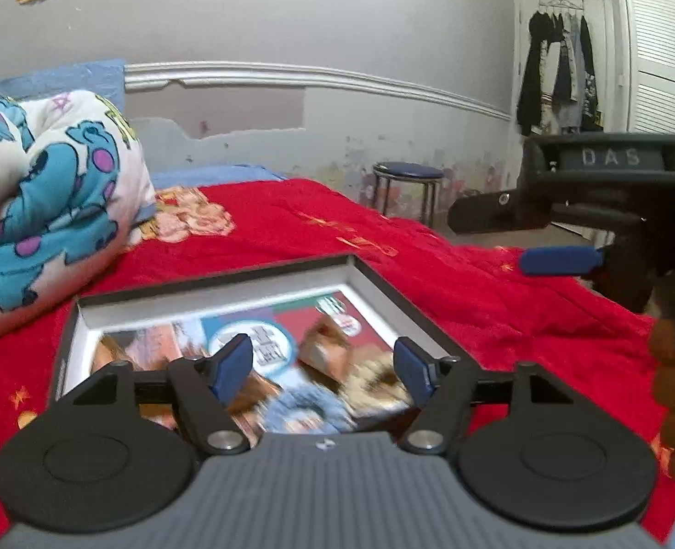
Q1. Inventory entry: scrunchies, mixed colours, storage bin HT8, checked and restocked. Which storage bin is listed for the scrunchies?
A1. The scrunchies are listed in storage bin HT8.

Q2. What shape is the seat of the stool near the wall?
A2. Round

Q3. Quick check: how far is the red blanket located at (491, 306) from the shallow black box located at (220, 283)? (in m) Return JSON.
A3. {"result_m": 0.315}

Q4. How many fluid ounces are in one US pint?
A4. 16 fluid ounces

Q5. I'd like the distance from the camera to the red blanket located at (491, 306). (in m) Return JSON.
A5. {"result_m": 0.386}

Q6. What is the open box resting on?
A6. The open box is resting on the red blanket.

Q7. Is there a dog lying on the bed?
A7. No, there isn't.

